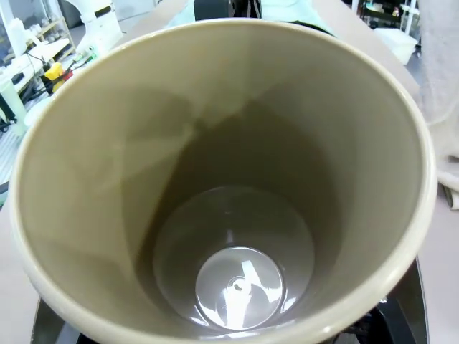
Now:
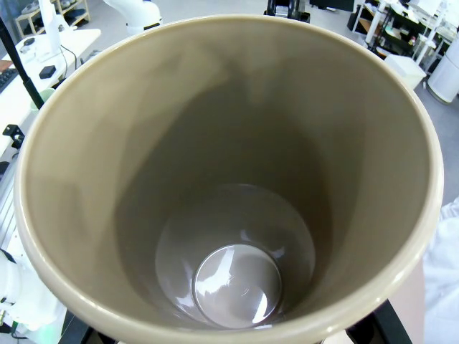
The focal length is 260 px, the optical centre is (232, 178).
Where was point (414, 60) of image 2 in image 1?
[403, 30]
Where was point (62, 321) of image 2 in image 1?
out of view
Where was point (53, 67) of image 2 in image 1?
[21, 74]
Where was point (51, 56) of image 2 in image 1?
[22, 68]
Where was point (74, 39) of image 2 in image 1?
[44, 50]
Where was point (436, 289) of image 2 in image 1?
out of view
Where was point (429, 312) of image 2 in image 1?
out of view
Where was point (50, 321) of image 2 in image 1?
out of view
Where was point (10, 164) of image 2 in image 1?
out of view
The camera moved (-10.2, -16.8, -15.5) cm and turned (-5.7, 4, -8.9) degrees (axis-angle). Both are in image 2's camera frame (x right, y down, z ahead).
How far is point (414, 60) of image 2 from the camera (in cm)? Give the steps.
Match in image 1: (403, 30)
Lens distortion: too large to triangulate
Depth ≈ 222.3 cm
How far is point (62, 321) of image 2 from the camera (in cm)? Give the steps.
Match in image 1: out of view, so can't triangulate
Depth ≈ 41.3 cm
